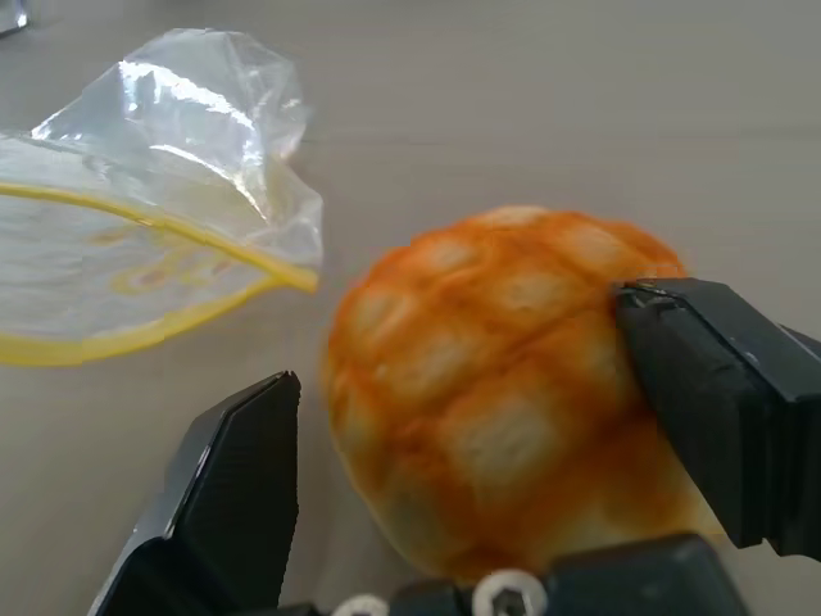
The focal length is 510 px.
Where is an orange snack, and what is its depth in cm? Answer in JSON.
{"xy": [499, 384], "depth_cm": 8.6}
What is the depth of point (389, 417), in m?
0.089
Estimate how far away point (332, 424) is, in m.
0.103
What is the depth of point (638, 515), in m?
0.083
